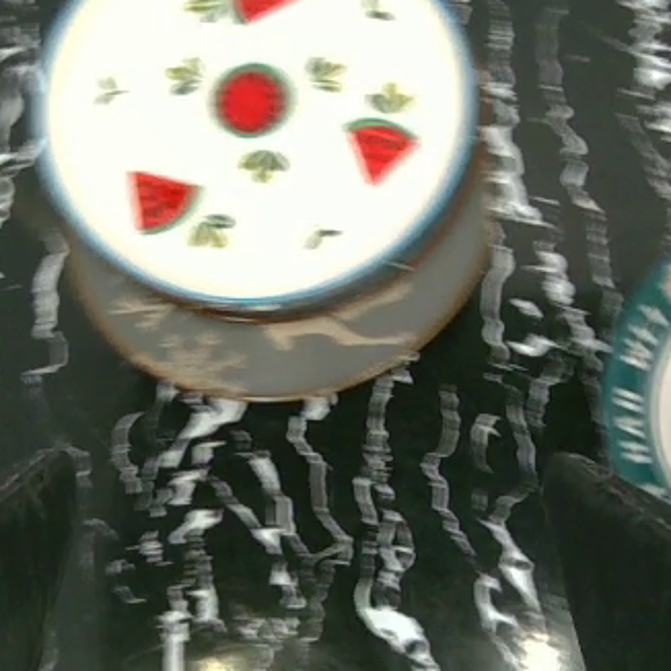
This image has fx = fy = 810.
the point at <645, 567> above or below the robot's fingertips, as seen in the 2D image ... Below.
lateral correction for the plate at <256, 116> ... Left: 3.4 cm.
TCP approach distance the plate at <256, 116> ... 26.4 cm.
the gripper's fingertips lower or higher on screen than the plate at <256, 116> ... Lower.
